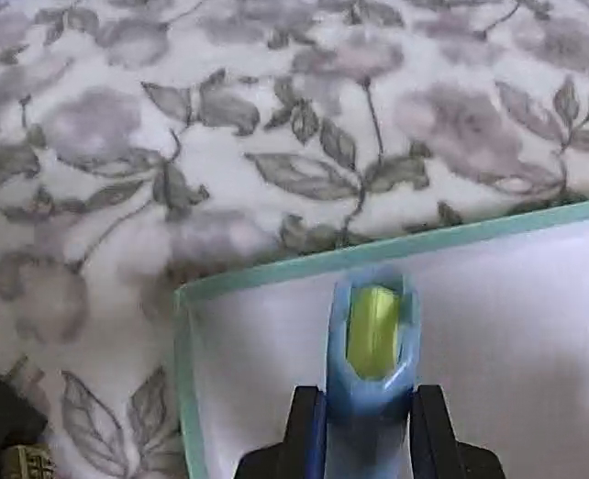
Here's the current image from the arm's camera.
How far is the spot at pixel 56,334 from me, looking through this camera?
around 25.0 cm
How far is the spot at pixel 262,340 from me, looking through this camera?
around 24.3 cm
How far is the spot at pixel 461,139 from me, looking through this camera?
around 29.8 cm
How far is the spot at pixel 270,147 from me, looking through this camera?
around 29.8 cm
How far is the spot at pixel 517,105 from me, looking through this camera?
around 31.1 cm
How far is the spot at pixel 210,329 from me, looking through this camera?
around 24.6 cm
